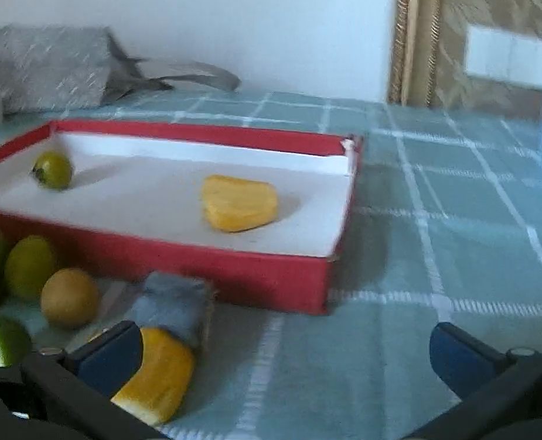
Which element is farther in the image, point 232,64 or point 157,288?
point 232,64

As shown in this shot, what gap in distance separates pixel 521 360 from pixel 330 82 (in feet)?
2.630

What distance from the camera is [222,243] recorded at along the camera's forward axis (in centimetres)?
27.9

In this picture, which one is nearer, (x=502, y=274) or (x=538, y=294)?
(x=538, y=294)

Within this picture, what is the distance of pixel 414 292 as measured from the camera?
0.785ft

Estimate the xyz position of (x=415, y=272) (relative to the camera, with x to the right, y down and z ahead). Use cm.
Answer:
(8.8, 3.2, 25.7)

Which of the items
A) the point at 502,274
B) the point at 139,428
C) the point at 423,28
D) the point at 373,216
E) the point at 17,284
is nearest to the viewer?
the point at 139,428

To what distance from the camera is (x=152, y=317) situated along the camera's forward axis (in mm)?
178

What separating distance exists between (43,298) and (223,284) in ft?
0.307

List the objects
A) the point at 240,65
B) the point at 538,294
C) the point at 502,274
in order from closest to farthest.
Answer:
the point at 538,294 < the point at 502,274 < the point at 240,65

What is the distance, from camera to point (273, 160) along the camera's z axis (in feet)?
1.255

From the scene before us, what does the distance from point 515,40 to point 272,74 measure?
1.537ft

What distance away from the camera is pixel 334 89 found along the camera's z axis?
82.4cm

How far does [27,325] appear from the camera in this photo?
20.2 centimetres

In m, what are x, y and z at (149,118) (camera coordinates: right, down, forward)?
(-0.157, -0.131, 0.539)

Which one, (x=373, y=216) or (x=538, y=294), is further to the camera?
(x=373, y=216)

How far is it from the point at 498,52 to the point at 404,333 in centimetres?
65.9

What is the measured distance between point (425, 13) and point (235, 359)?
67.0 centimetres

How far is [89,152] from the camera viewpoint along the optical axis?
1.377 feet

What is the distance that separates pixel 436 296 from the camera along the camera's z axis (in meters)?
0.236

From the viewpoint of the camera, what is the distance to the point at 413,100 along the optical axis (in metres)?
0.716

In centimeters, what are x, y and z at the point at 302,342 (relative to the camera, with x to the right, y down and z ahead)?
(1.5, 5.9, 20.3)

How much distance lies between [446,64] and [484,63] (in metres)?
0.071
